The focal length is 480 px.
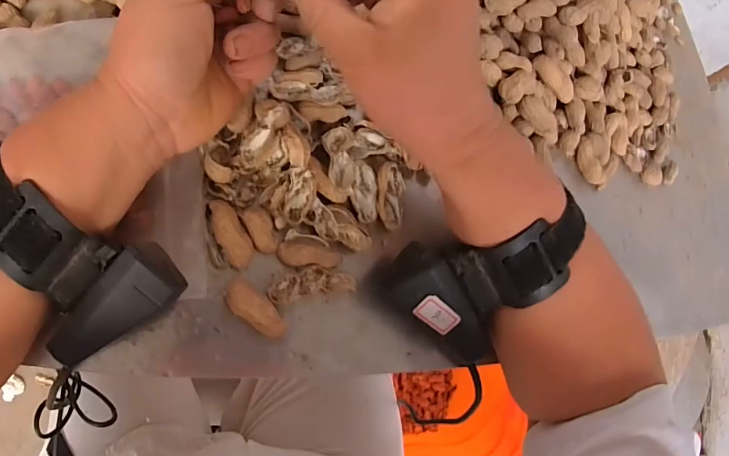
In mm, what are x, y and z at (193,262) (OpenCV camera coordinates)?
(-84, 17, 225)

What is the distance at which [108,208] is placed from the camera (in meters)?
0.189

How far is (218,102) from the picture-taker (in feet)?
0.710

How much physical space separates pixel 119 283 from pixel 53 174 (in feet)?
0.180

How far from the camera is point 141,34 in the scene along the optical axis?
0.166m

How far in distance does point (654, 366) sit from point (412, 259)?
16.3cm

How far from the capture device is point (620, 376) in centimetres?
22.6

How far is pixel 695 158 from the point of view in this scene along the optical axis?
1.372ft

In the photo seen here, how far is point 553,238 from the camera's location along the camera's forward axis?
21.7 cm

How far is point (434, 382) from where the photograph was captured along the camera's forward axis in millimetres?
1061

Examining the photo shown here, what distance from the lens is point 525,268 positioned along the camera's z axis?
8.69 inches

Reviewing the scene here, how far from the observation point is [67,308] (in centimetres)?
18.0

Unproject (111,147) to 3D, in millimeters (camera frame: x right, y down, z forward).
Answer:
(-102, -34, 174)

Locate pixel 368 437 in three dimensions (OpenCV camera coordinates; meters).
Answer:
(0.012, 0.222, 0.478)

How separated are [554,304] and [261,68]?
7.45 inches
